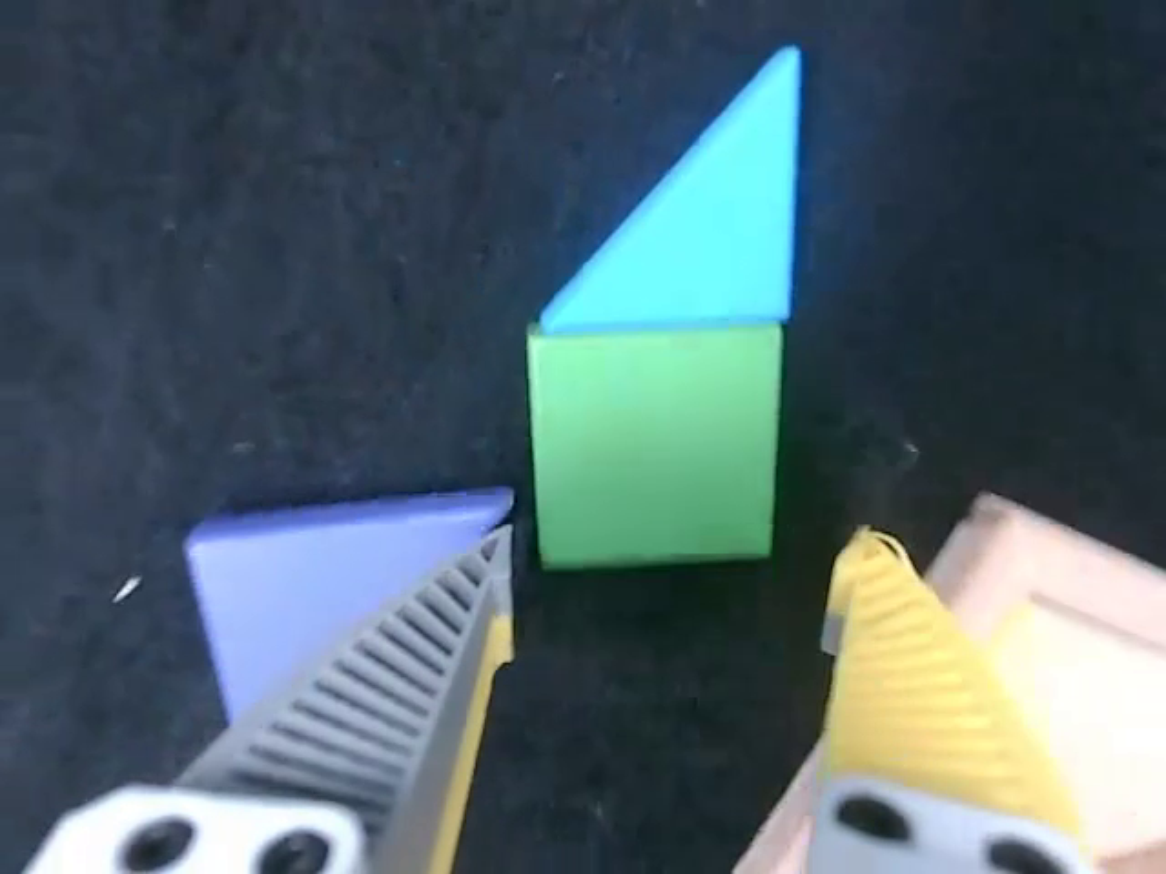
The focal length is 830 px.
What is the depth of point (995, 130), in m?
0.107
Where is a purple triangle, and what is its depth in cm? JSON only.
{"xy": [288, 578], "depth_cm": 11.9}
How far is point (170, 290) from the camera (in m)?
0.109
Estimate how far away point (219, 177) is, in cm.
10.5
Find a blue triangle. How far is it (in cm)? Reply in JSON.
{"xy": [702, 254], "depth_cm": 11.0}
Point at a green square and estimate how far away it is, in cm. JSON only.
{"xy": [653, 423], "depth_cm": 11.7}
